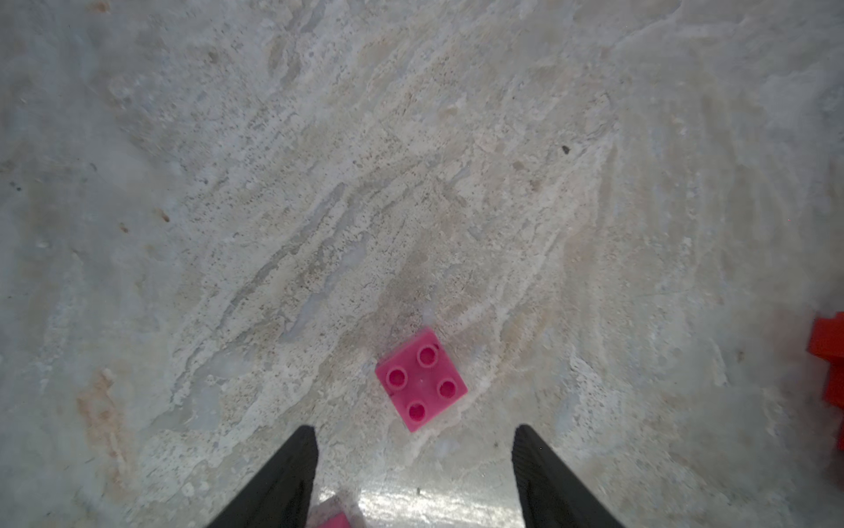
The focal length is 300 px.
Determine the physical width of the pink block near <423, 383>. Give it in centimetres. about 3.1 cm
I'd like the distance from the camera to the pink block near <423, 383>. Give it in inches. about 5.2 in
